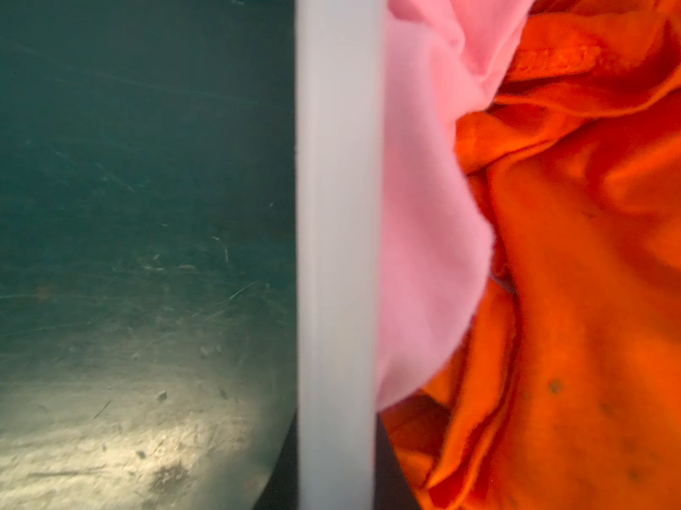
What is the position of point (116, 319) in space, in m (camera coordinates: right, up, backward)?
(-0.099, -0.027, -0.123)

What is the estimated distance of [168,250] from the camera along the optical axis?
12.6cm

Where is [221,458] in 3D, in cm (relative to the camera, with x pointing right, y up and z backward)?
(-6.2, -9.9, -15.0)

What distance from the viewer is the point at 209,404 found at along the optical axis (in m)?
0.144

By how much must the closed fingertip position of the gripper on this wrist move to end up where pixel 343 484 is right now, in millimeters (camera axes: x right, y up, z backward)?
(6, 5, 40)

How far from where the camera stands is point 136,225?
0.392ft

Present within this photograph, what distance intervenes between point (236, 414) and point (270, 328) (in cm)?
4.5

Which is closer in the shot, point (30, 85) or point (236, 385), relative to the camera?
point (30, 85)

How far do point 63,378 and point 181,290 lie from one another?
5.7cm

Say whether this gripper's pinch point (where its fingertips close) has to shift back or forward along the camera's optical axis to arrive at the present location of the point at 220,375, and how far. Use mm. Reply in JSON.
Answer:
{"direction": "forward", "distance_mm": 47}

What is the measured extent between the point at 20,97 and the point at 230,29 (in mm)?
84

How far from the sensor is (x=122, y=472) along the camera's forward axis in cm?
13.4

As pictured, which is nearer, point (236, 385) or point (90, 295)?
point (90, 295)

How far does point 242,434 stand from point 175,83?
16.3 cm

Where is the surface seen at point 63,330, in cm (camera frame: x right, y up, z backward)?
(-11.7, -2.9, -11.6)

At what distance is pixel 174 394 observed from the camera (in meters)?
0.137

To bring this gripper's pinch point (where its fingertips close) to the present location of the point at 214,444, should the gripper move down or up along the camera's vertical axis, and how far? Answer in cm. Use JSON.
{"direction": "down", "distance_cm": 4.5}

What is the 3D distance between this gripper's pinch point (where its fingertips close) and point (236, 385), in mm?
72

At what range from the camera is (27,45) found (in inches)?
3.83

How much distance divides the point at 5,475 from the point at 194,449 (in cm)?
7.2

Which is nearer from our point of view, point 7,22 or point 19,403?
point 7,22

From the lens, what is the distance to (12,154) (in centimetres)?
10.1

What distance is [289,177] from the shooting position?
14.0 cm

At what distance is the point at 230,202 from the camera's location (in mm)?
132

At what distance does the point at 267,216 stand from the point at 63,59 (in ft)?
0.315
